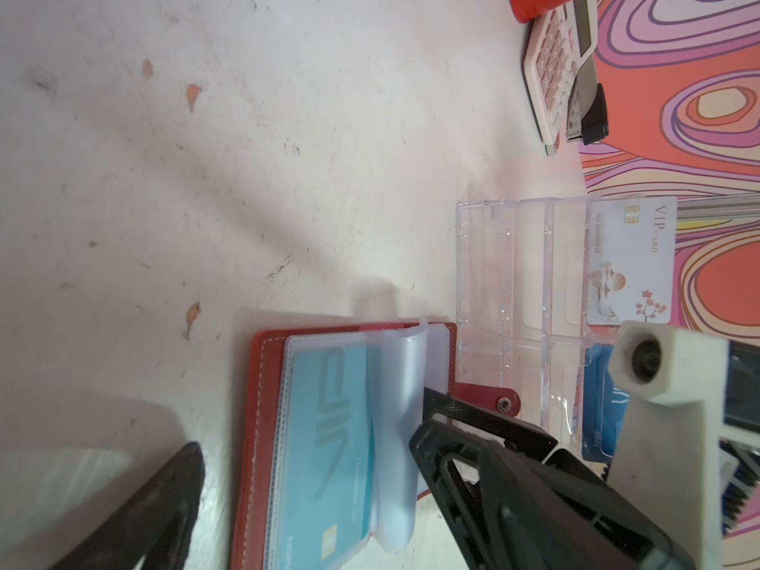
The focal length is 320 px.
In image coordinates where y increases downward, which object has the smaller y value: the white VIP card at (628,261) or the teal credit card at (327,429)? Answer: the white VIP card
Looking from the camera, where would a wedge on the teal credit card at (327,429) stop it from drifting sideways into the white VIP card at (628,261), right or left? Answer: right
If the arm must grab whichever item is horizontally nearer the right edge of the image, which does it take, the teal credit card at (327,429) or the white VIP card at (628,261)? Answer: the white VIP card
